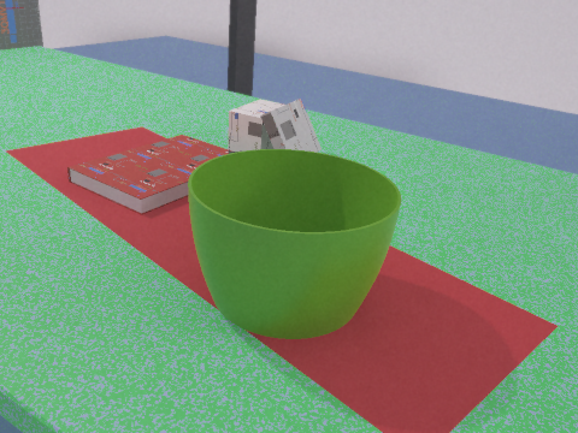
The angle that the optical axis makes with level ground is 26°.
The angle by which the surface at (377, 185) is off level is 88°.
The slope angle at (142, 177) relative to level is 0°.
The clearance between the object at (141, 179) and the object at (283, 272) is 13.6 centimetres.
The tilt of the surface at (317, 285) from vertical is 10°.
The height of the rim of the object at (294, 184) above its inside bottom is 10.3 centimetres.
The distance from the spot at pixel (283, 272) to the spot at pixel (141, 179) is 32.7 centimetres.
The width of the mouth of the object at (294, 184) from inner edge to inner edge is 16.9 centimetres.
